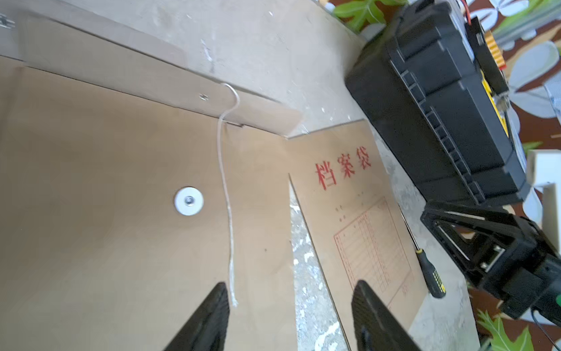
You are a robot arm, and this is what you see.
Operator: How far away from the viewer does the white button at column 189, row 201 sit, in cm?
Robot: 21.7 cm from the camera.
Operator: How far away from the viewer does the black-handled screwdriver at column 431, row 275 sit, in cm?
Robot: 43.0 cm from the camera.
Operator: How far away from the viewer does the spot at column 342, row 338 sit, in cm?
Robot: 29.3 cm from the camera.
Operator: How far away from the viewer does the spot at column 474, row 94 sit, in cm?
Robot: 33.6 cm from the camera.
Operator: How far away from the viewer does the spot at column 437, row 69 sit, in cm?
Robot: 33.2 cm from the camera.
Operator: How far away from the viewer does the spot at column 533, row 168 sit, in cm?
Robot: 19.6 cm from the camera.
